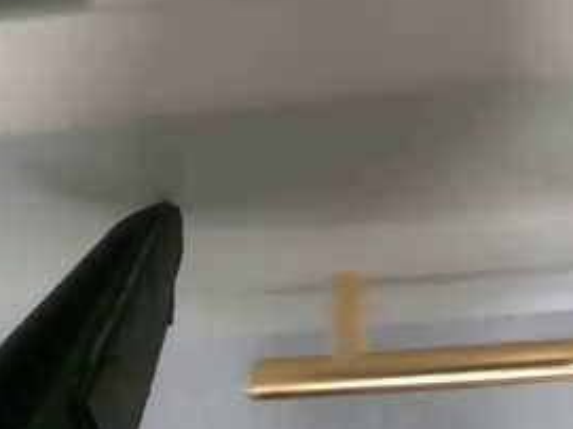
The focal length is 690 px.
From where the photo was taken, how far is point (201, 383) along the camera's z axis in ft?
2.189

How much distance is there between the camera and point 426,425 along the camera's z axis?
0.600 metres

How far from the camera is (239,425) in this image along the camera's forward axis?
0.648 m

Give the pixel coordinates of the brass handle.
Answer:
(506, 368)

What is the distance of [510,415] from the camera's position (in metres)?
0.579
